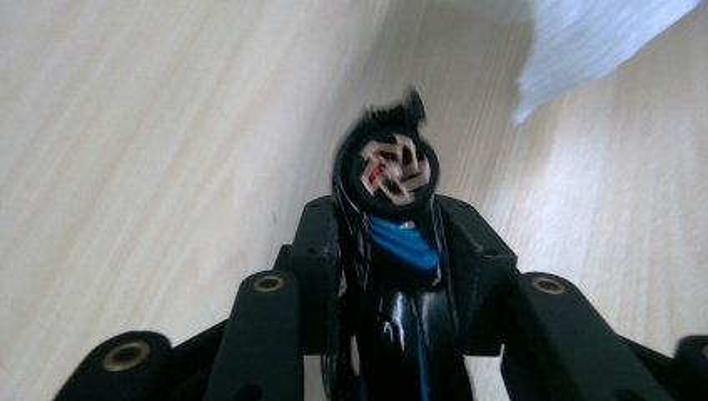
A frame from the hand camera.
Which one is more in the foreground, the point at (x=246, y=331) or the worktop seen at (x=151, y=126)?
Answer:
point at (x=246, y=331)
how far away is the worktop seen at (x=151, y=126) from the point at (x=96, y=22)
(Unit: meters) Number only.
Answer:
0.089
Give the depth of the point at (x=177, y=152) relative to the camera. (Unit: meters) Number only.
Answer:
0.177
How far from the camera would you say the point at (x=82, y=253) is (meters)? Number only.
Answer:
0.167
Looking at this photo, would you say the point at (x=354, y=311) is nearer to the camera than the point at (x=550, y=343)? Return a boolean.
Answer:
False
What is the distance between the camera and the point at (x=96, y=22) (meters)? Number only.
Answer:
0.213
